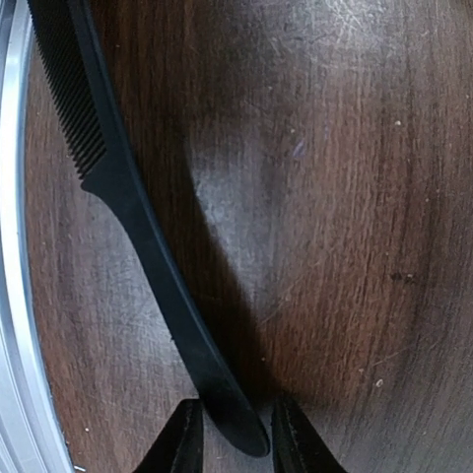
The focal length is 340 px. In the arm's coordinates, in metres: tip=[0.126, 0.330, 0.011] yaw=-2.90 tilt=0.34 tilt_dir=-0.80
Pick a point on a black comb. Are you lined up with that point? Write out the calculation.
Black comb: pixel (92, 122)
Where the gripper would land: (236, 413)
Offset right in the image ~ -0.038 m
Offset up in the image ~ 0.087 m
Image right, in the arm's axes = (cos(yaw), sin(yaw)) = (cos(-2.90), sin(-2.90)) = (-0.971, -0.239)
Image up, in the arm's axes = (-sin(yaw), cos(yaw)) = (0.239, -0.971)
Move = offset right * image right + offset up * image up = -0.038 * (-0.971, -0.239) + 0.087 * (0.239, -0.971) = (0.058, -0.075) m
Goal = tip + move = (0.126, 0.330) + (0.058, -0.075) = (0.184, 0.255) m
Length of the move = sqrt(0.058**2 + (-0.075)**2) = 0.095 m
Lined up (within 0.02 m)? 0.095 >= 0.02, so no
